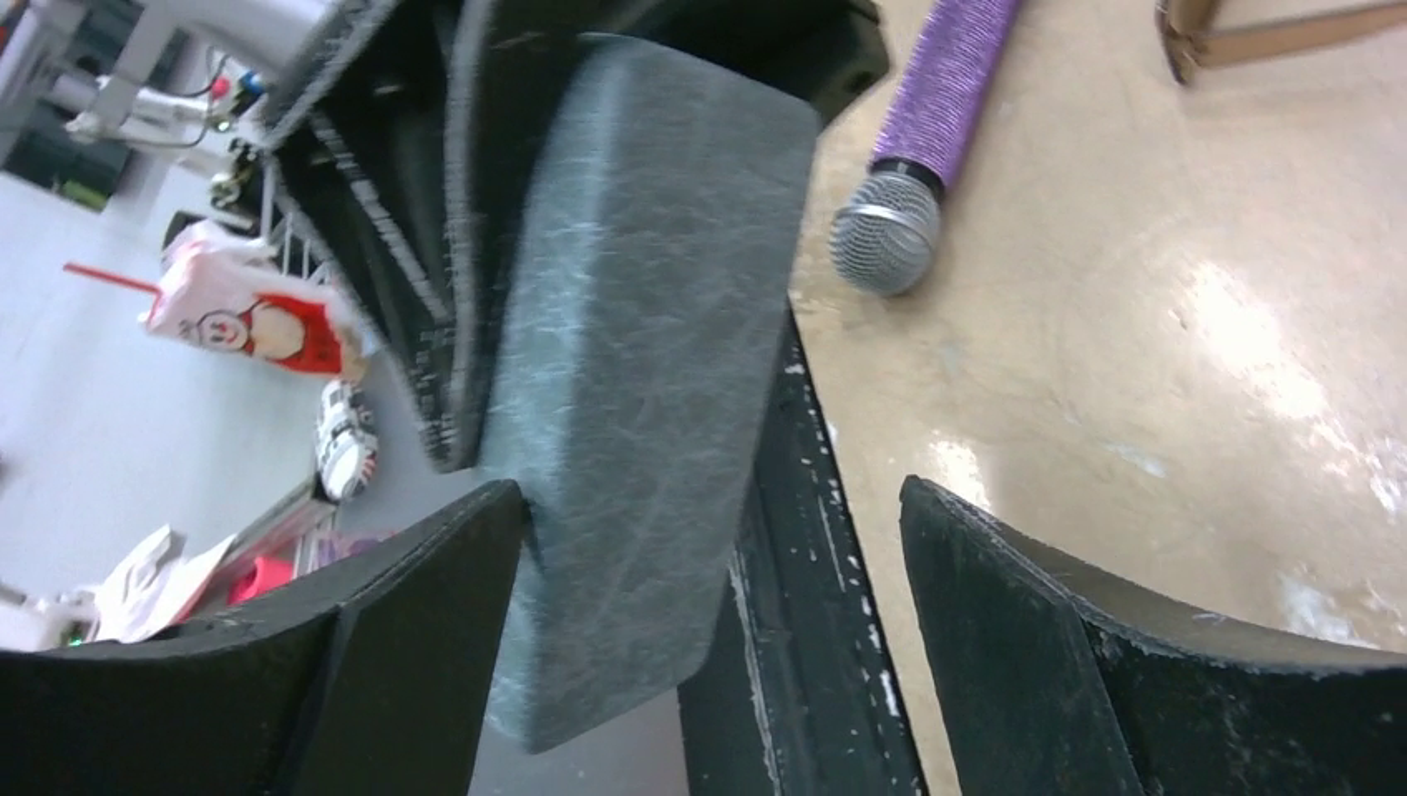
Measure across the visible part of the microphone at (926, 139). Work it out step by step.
Actual size ~ 4.2 cm
Opposite edges: (884, 126), (966, 153)
Size in the image = sqrt((966 - 884)**2 + (153 - 126)**2) = 86 px
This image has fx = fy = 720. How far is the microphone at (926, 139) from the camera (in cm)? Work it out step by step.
Depth = focal length * actual size / size in the image = 720 * 4.2 / 86 = 35.2 cm
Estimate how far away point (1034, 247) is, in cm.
32.3
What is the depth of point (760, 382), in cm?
18.3
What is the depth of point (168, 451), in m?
2.21
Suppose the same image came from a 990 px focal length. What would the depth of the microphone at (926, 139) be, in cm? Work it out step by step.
Depth = focal length * actual size / size in the image = 990 * 4.2 / 86 = 48.3 cm
